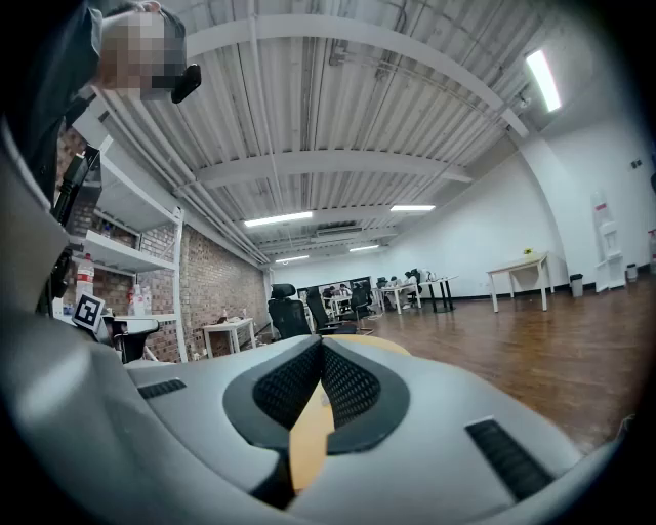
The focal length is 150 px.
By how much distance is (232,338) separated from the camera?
260.6 cm

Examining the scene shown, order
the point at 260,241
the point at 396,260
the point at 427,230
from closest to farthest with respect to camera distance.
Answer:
the point at 427,230 < the point at 260,241 < the point at 396,260

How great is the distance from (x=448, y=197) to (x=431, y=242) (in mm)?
1316

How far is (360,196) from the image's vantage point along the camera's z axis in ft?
10.551

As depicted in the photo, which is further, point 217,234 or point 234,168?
point 217,234

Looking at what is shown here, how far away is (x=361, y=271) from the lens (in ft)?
16.624

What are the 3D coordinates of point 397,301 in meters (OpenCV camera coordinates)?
(1.865, 1.073, 3.840)

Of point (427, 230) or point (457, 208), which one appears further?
point (427, 230)

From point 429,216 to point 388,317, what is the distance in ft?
9.682

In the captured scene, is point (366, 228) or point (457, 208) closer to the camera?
point (457, 208)

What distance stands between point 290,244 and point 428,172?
12.872 ft

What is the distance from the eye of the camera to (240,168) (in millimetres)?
1698

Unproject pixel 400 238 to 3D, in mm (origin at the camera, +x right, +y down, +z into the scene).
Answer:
(2518, -795, 5000)

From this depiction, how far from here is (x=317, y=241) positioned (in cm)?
445.4

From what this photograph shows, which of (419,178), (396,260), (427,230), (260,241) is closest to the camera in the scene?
(419,178)

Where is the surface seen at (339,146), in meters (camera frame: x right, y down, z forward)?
(0.182, -1.618, 1.878)

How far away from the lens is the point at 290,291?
69.55 inches

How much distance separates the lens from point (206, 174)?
1614 mm

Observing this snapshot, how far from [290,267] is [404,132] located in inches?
172.32

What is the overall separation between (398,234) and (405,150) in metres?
3.219

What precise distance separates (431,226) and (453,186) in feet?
4.034

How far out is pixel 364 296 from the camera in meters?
3.071

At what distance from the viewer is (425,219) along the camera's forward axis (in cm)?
390.9
